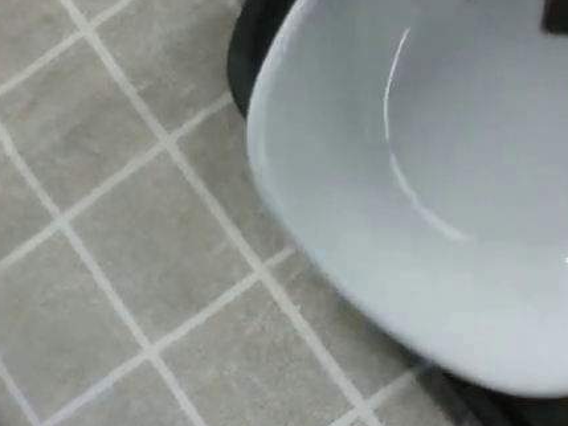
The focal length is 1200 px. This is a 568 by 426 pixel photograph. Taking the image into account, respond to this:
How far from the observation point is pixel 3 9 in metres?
0.37

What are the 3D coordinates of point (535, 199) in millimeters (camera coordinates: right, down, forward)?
(67, -4, 325)

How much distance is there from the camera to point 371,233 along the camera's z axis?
31.7 cm

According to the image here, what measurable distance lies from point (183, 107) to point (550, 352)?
0.13 meters

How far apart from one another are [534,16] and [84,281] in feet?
0.48

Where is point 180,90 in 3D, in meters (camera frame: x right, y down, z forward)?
(-0.030, -0.036, 0.352)

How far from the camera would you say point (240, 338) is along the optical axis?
0.33m

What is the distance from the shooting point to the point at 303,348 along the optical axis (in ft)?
1.08

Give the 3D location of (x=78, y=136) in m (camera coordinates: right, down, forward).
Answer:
(-0.061, -0.023, 0.353)

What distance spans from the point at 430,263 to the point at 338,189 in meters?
0.03

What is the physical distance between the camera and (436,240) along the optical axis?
0.32 m

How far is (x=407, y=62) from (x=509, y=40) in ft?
0.09

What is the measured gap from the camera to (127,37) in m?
0.36

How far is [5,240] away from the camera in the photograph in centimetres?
34.9

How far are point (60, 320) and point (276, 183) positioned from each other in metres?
0.08

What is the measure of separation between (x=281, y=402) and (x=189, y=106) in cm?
9.0

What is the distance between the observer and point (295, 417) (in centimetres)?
32.5

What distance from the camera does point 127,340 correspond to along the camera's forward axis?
337 mm
